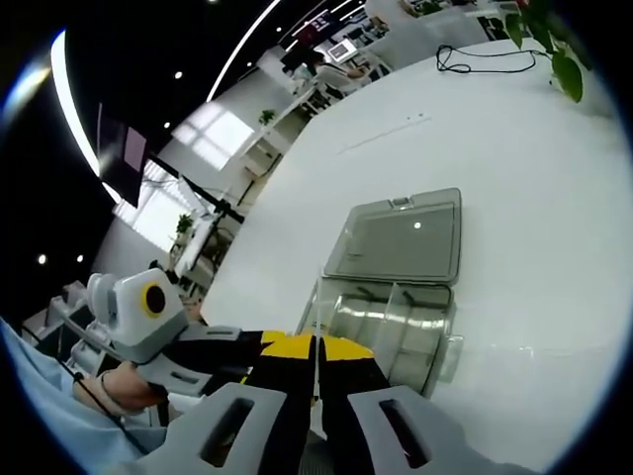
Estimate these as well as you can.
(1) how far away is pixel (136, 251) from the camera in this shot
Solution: 3.27 metres
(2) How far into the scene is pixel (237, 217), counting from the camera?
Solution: 1.01 metres
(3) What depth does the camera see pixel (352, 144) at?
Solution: 0.51 metres
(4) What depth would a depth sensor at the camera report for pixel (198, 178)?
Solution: 3.99 metres
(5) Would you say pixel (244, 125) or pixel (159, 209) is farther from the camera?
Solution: pixel (244, 125)
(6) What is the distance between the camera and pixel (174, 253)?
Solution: 3.11 metres
